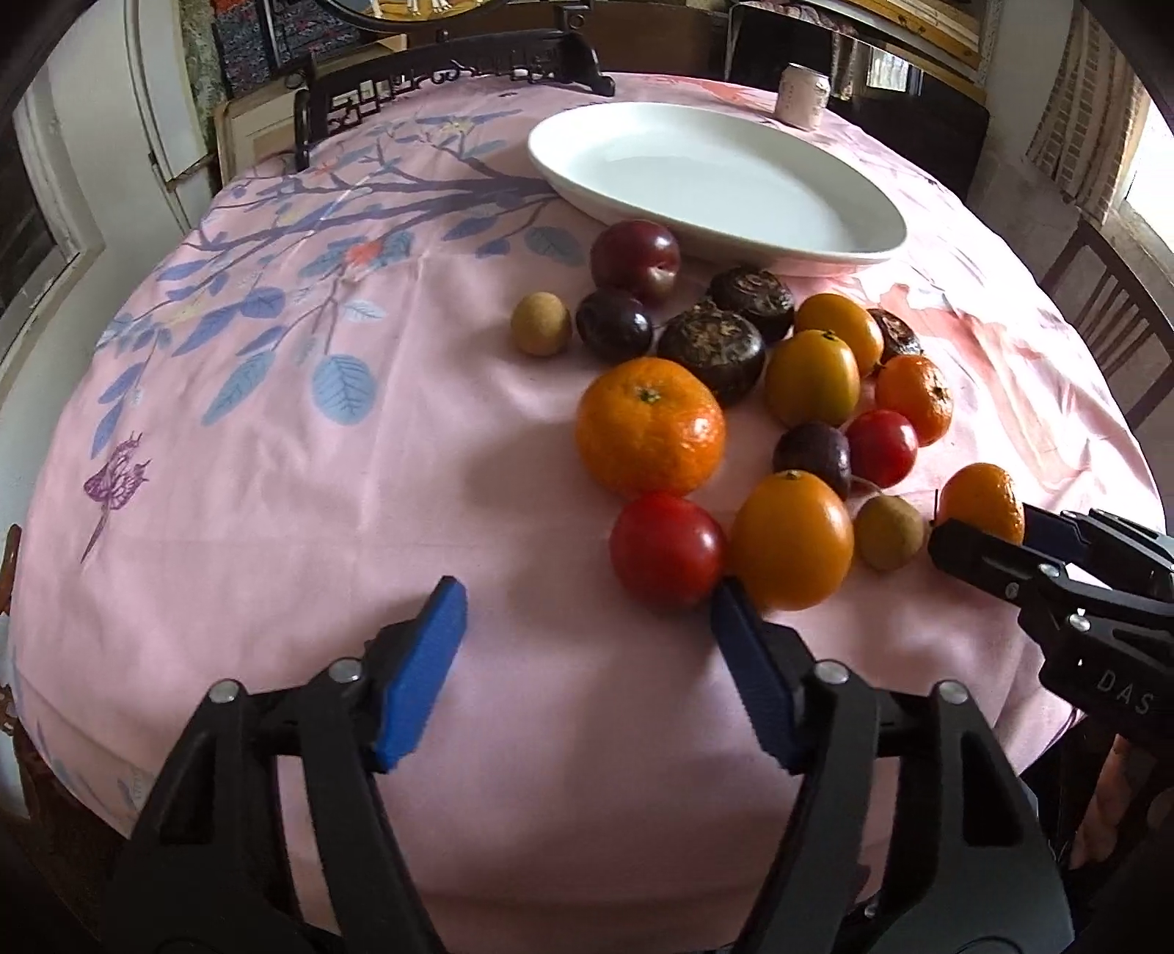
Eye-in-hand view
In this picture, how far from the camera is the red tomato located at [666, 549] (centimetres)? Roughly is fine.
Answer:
Around 11cm.
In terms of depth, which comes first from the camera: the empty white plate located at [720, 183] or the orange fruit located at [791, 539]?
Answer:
The orange fruit.
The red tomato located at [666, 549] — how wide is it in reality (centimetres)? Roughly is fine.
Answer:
Around 3cm.
